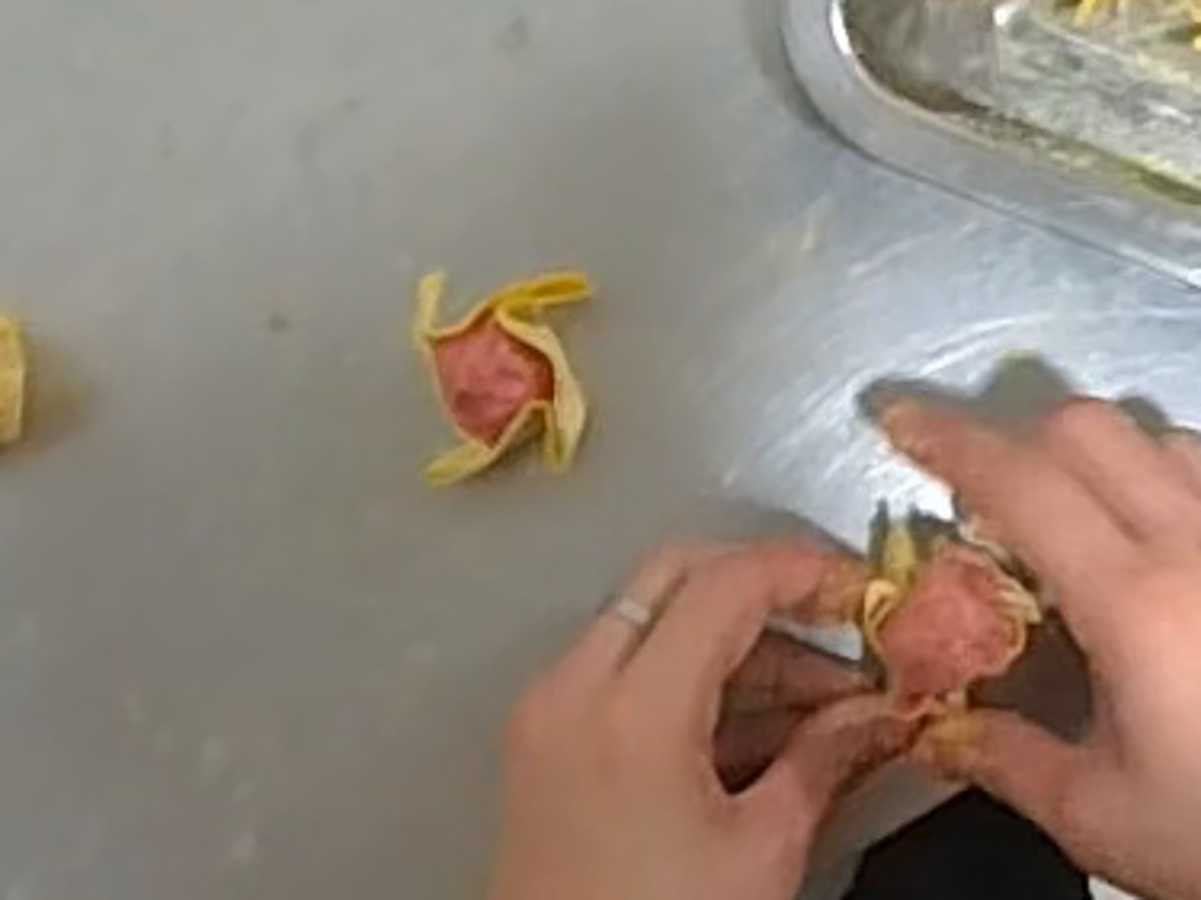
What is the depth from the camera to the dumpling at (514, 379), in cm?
43.4
